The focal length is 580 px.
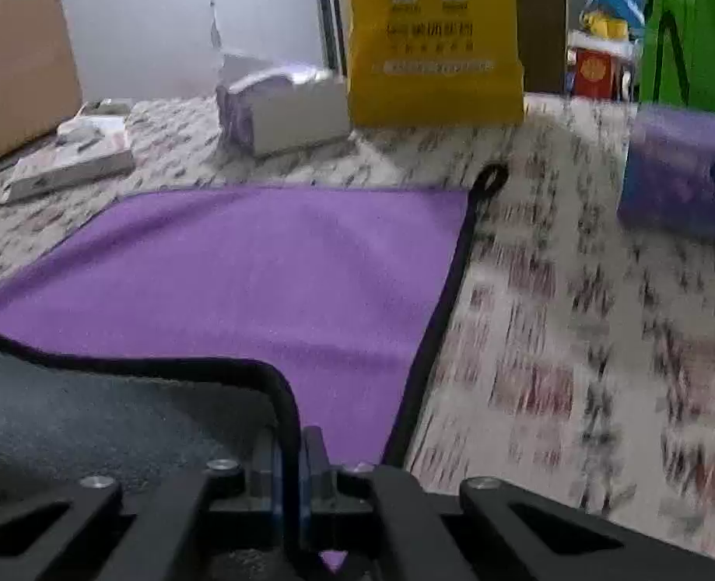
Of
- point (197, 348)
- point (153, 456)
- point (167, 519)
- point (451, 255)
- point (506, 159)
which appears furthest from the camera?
point (506, 159)

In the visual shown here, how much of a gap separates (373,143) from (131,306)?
0.306 meters

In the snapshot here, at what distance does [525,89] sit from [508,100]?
0.667 m

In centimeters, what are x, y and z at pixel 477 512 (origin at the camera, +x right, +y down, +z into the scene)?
(1.8, 3.3, 8.1)

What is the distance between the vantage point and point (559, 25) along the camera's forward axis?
106.7 centimetres

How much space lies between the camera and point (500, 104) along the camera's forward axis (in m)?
0.548

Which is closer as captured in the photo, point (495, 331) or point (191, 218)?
point (495, 331)

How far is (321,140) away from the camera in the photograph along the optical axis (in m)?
0.533

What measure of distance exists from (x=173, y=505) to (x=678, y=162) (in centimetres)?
34.2

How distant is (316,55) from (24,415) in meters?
3.620

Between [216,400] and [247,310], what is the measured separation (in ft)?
0.408

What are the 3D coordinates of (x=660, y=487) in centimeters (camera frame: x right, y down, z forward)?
(11.0, 6.8, 17.8)

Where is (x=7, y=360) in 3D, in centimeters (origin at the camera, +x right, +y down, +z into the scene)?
(-14.2, 2.8, 20.4)

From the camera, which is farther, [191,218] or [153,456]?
[191,218]

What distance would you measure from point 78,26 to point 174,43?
0.696 metres

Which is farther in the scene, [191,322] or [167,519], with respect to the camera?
[191,322]

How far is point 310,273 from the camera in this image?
1.035 ft

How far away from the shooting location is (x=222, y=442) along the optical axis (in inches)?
6.16

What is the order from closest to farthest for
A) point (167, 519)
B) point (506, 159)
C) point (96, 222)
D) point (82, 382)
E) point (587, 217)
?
point (167, 519) < point (82, 382) < point (587, 217) < point (96, 222) < point (506, 159)

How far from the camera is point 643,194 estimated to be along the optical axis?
33.3 centimetres

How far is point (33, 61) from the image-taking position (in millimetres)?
668

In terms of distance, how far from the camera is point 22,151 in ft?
2.241

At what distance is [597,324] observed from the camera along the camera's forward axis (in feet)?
0.865
